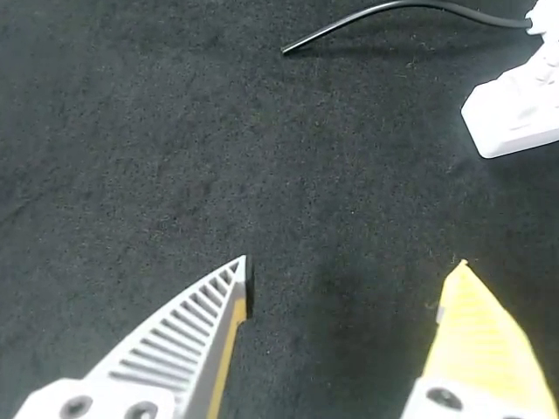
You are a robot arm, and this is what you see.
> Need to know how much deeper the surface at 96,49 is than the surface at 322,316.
From the viewpoint, the surface at 96,49 is farther than the surface at 322,316 by approximately 5.1 centimetres.
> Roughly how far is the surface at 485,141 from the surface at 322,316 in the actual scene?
A string stretched from the surface at 485,141 to the surface at 322,316 would measure 10.5 centimetres.
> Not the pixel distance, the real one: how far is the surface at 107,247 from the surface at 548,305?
The surface at 107,247 and the surface at 548,305 sit about 19.3 centimetres from each other.
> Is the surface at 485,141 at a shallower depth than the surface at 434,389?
no
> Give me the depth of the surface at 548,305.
The z-distance from the camera to the surface at 548,305 is 16.4 centimetres.
